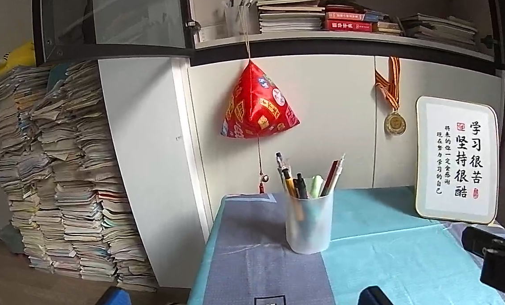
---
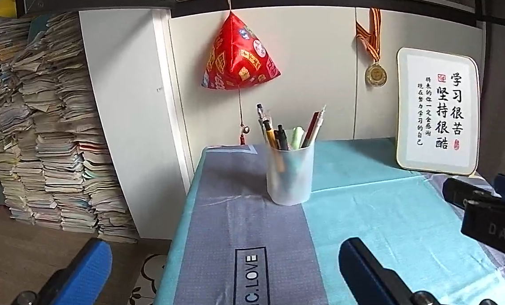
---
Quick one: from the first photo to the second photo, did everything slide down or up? up
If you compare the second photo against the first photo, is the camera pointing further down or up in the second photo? down
